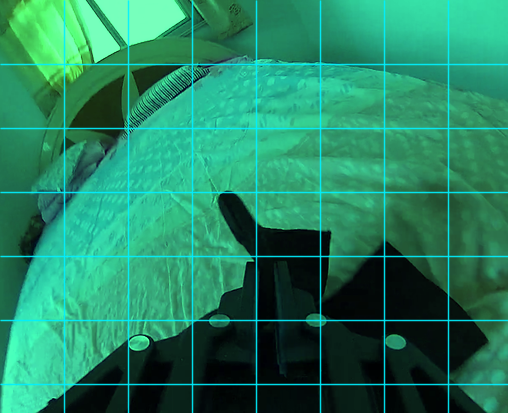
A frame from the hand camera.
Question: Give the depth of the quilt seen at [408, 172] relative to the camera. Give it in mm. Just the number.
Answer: 237

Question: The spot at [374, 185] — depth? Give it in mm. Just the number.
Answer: 252

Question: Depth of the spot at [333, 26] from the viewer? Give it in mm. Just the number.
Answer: 1407

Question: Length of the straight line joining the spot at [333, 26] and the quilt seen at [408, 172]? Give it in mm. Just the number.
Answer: 1707

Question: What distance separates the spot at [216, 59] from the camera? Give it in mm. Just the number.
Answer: 1549

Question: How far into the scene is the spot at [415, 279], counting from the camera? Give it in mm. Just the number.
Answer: 159

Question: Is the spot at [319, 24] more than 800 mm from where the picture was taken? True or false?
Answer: True.

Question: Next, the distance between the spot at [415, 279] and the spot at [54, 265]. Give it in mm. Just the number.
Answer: 1011

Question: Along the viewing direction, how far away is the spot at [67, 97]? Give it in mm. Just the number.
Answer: 1359

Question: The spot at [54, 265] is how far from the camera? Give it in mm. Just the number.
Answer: 711

